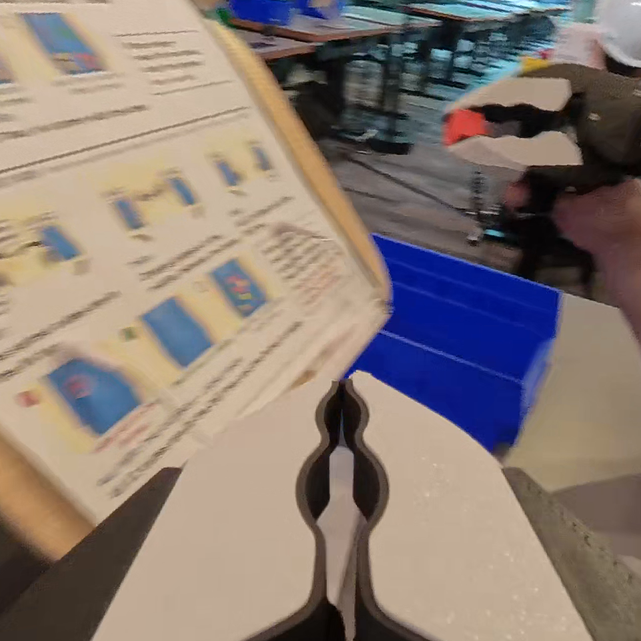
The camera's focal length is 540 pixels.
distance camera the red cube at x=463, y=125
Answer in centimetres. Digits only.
41.3
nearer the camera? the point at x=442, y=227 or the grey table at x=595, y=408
grey table at x=595, y=408
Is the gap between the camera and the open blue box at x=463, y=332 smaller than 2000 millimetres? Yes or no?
Yes.
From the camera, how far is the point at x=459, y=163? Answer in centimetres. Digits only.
433.3
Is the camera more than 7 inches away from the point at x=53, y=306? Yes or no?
Yes.
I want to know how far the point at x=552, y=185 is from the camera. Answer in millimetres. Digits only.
410
